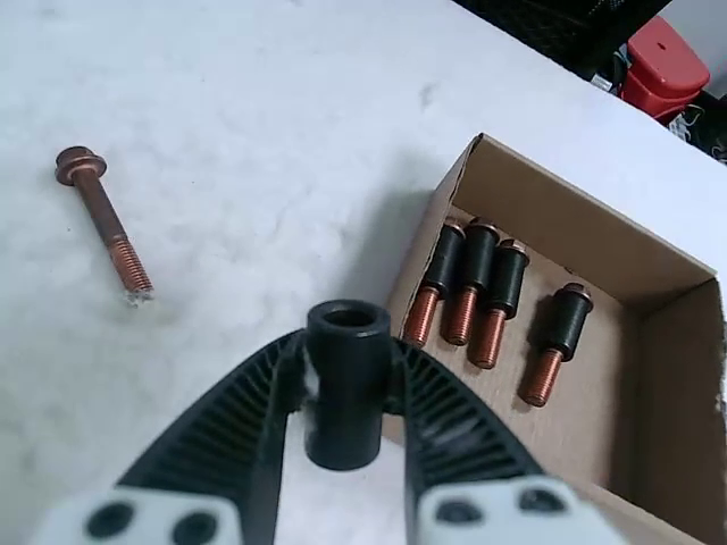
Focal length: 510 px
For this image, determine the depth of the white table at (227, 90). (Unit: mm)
298 mm.
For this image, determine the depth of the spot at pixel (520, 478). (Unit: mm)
85 mm.
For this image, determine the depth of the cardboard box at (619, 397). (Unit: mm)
281 mm.
